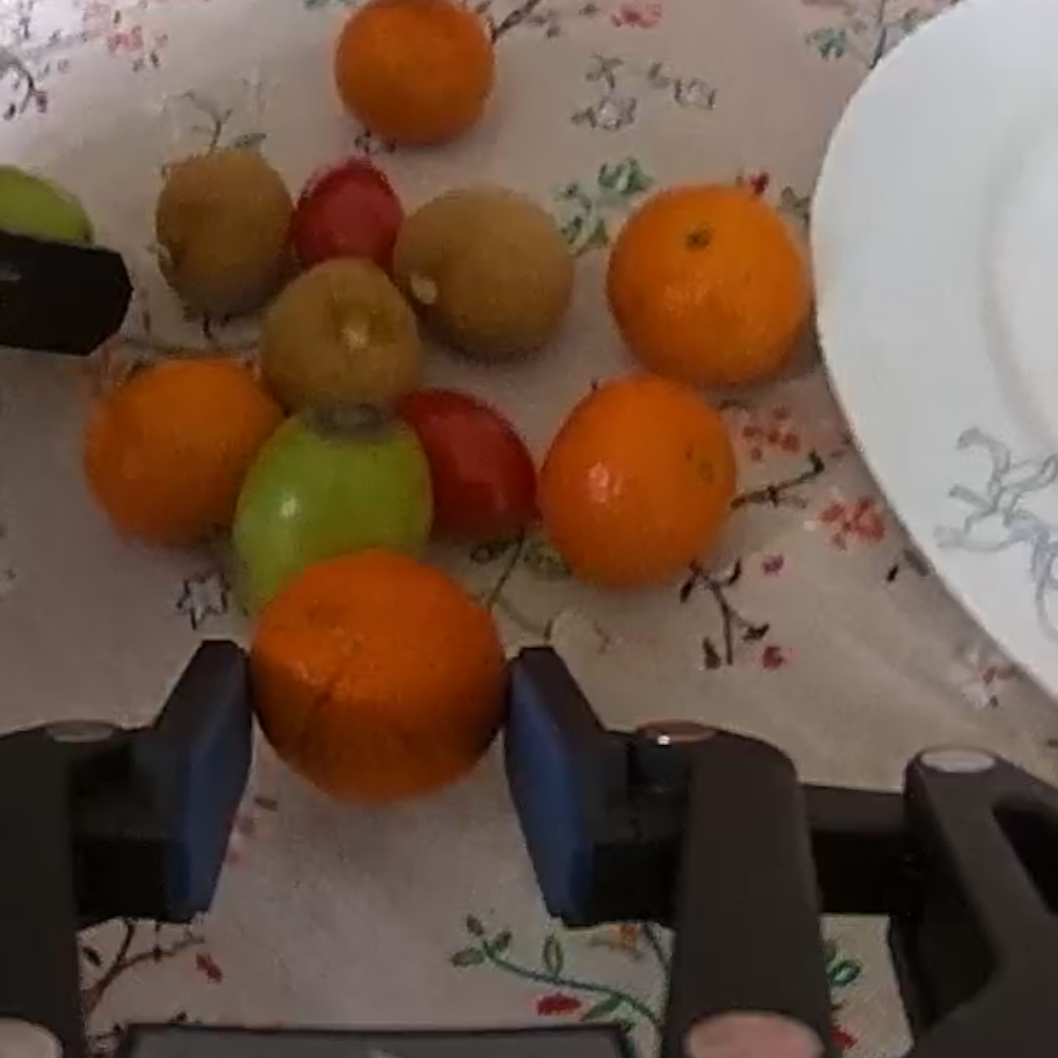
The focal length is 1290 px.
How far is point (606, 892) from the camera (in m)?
0.093
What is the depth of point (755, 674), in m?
0.178
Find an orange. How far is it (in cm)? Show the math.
Position in the image: (373, 657)
Opposite edges: (378, 551), (378, 800)
Size in the image = 800 − 551 = 249 px
Actual size ≈ 2.7 cm
Depth = focal length × actual size / size in the image = 1290 × 2.7 / 249 = 14.0 cm
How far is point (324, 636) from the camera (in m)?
0.133
